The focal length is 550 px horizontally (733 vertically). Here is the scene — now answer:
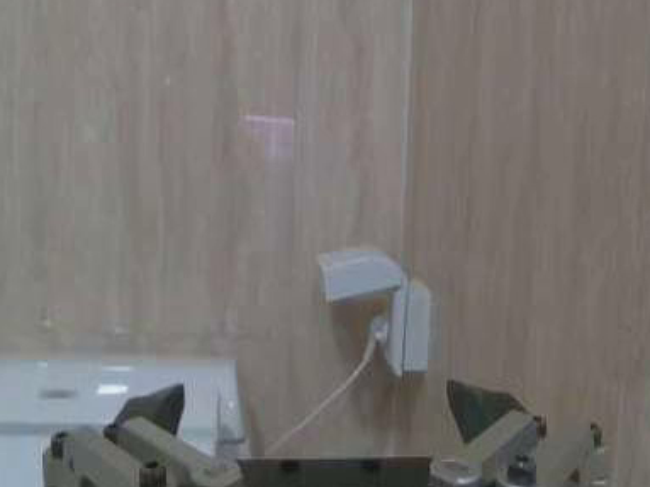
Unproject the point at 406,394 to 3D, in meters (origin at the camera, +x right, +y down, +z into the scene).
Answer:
(0.125, 0.177, 0.866)

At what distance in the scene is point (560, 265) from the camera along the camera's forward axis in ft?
1.62

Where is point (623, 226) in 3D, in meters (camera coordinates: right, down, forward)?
(0.220, -0.009, 0.418)

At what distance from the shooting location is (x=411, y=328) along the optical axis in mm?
802

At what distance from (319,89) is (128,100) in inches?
12.06

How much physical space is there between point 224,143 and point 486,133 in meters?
0.42

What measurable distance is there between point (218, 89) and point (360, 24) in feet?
0.81

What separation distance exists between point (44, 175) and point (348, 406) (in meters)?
0.55

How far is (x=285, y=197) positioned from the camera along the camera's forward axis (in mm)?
897

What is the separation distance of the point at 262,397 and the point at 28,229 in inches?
16.31

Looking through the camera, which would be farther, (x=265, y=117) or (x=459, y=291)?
(x=265, y=117)

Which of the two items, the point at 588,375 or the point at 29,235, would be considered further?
the point at 29,235

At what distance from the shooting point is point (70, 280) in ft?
2.74

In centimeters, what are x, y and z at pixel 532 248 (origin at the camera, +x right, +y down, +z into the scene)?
(19.9, 0.4, 54.2)

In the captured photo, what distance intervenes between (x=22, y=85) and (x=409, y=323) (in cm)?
64.2

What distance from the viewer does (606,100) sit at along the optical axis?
44.1 cm

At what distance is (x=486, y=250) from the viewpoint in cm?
64.1

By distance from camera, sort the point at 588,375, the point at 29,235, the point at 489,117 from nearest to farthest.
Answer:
the point at 588,375 → the point at 489,117 → the point at 29,235

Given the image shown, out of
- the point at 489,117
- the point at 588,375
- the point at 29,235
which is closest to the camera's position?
the point at 588,375

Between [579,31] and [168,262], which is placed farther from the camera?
[168,262]

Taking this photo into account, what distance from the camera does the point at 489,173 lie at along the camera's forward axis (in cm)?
63.9

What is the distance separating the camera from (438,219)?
77.8cm

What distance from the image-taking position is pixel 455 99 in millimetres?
736
